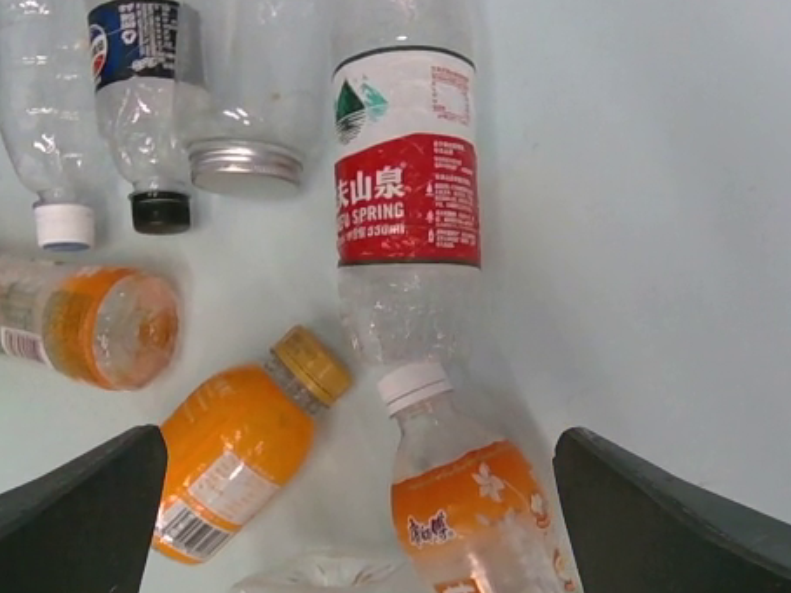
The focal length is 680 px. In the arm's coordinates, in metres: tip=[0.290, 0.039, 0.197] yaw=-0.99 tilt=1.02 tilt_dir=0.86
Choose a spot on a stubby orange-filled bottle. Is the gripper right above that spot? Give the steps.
Stubby orange-filled bottle: at (241, 435)
Going straight down, the gripper lands at: (523, 425)
Error right in the picture: about -0.110 m
Error up in the picture: about -0.004 m
Picture right, in the arm's axes = (cos(yaw), sin(yaw)) = (cos(-0.99), sin(-0.99)) = (0.549, -0.836)
Picture up, in the arm's axes = (-sin(yaw), cos(yaw)) = (0.836, 0.549)
Move = error right * picture right + error up * picture up = -0.110 * (0.549, -0.836) + (-0.004) * (0.836, 0.549) = (-0.064, 0.090) m
Goal = tip + move = (0.290, 0.039) + (-0.064, 0.090) = (0.226, 0.129) m
Length of the move = sqrt((-0.064)^2 + 0.090^2) = 0.110 m
Lined up (within 0.02 m)? 0.110 >= 0.02, so no
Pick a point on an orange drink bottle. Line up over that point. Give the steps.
Orange drink bottle: at (473, 513)
Going straight down, the gripper lands at: (523, 425)
Error right in the picture: about -0.007 m
Error up in the picture: about -0.033 m
Picture right, in the arm's axes = (cos(yaw), sin(yaw)) = (cos(-0.99), sin(-0.99)) = (0.549, -0.836)
Picture up, in the arm's axes = (-sin(yaw), cos(yaw)) = (0.836, 0.549)
Move = error right * picture right + error up * picture up = -0.007 * (0.549, -0.836) + (-0.033) * (0.836, 0.549) = (-0.031, -0.012) m
Goal = tip + move = (0.290, 0.039) + (-0.031, -0.012) = (0.259, 0.027) m
Length of the move = sqrt((-0.031)^2 + (-0.012)^2) = 0.033 m
Lined up before the move (within 0.02 m)? 0.033 >= 0.02, so no
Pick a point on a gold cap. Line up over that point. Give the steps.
Gold cap: at (298, 351)
Going straight down, the gripper lands at: (523, 425)
Error right in the picture: about -0.093 m
Error up in the picture: about 0.033 m
Picture right, in the arm's axes = (cos(yaw), sin(yaw)) = (cos(-0.99), sin(-0.99)) = (0.549, -0.836)
Picture up, in the arm's axes = (-sin(yaw), cos(yaw)) = (0.836, 0.549)
Move = error right * picture right + error up * picture up = -0.093 * (0.549, -0.836) + 0.033 * (0.836, 0.549) = (-0.023, 0.096) m
Goal = tip + move = (0.290, 0.039) + (-0.023, 0.096) = (0.267, 0.135) m
Length of the move = sqrt((-0.023)^2 + 0.096^2) = 0.099 m
Lined up before the move (within 0.02 m)? 0.099 >= 0.02, so no
